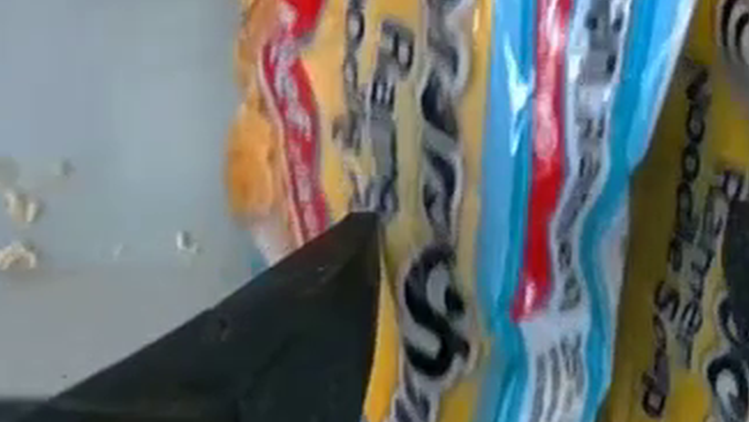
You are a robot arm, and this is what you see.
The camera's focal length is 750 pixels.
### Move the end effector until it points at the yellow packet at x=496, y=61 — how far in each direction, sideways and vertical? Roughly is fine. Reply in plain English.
8 mm to the left and 33 mm up should do it.

